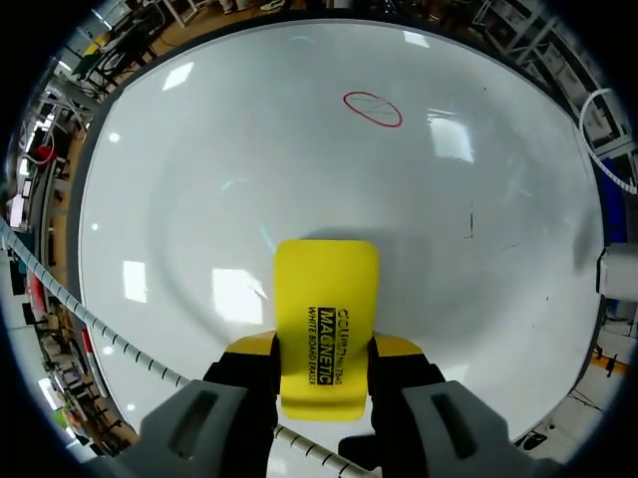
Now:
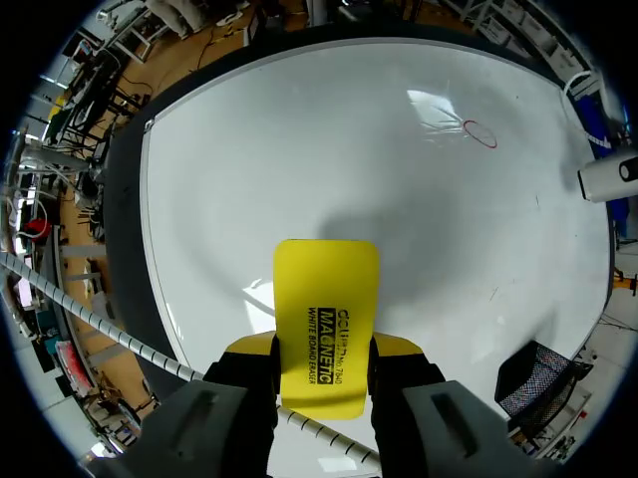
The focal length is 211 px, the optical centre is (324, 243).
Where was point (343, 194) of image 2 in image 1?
[170, 168]
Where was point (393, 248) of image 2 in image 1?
[185, 227]
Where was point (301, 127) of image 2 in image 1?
[176, 108]
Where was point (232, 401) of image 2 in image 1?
on the gripper
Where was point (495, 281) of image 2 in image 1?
hidden
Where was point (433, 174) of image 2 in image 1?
[256, 151]
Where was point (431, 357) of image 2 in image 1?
hidden
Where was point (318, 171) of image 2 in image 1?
[165, 146]
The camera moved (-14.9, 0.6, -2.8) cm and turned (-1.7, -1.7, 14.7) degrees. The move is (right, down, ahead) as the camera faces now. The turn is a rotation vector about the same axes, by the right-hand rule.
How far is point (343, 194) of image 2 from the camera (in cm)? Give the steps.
In image 1: (170, 168)
Lens distortion: too large to triangulate
Depth by eye ≈ 16.0 cm
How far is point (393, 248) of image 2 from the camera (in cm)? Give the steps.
In image 1: (185, 227)
Lens distortion: too large to triangulate
Depth by eye ≈ 15.8 cm
